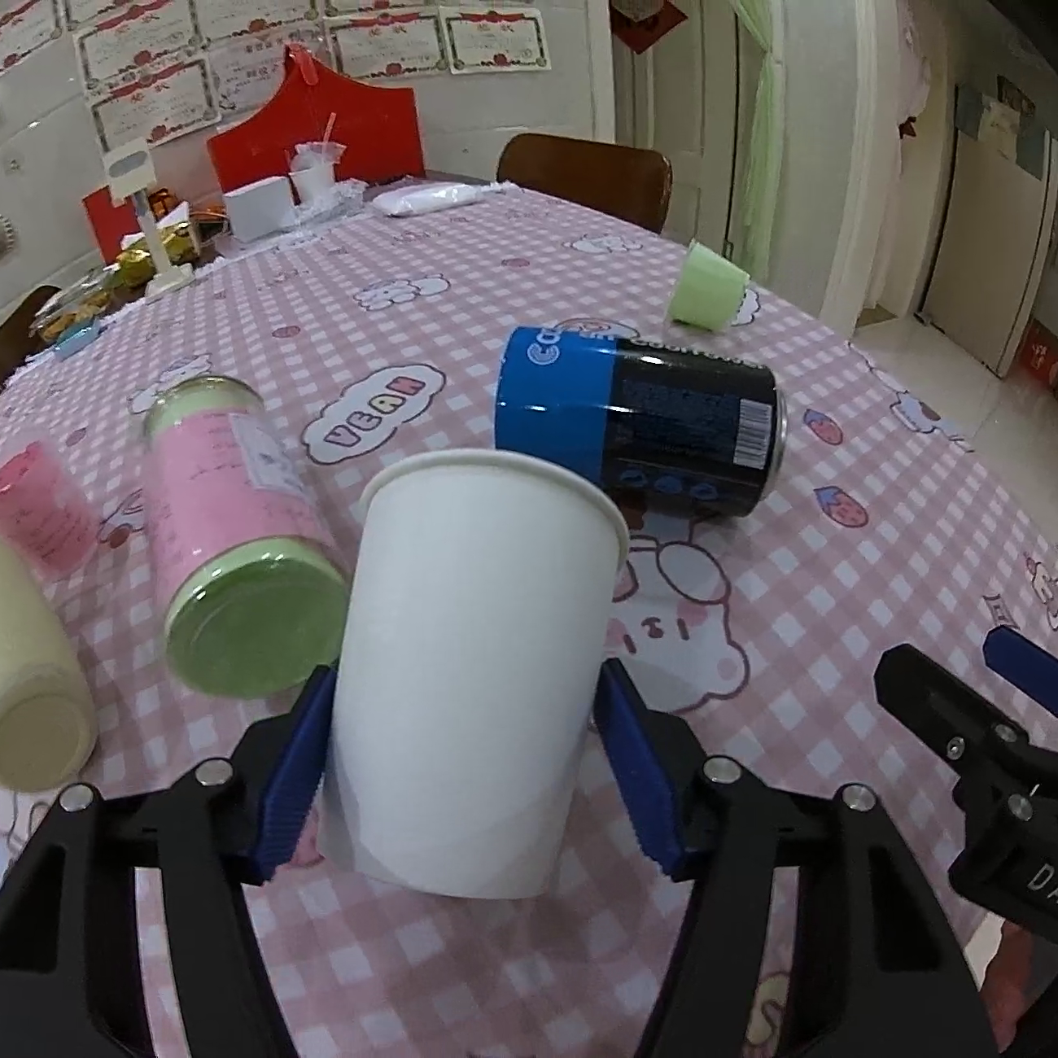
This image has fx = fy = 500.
If the green lid slid into the small pink cup at x=37, y=508, which way would the small pink cup at x=37, y=508 get knocked from the camera's view, left or right? left
If the two were slid sideways, each keeping its distance from the camera, until they overlapped in the picture, which of the green lid or the green cup at x=706, y=285 would be partly hidden? the green cup
Which has less clearance from the photo's bottom edge, the green lid or the green cup at x=706, y=285? the green lid
Within the frame, could more equal-width items be lined up side by side to the left of the small pink cup at x=37, y=508 than to its right? no
Scanning the photo from left to right, which object comes up first: the white paper cup at x=473, y=667 or the green lid? the green lid
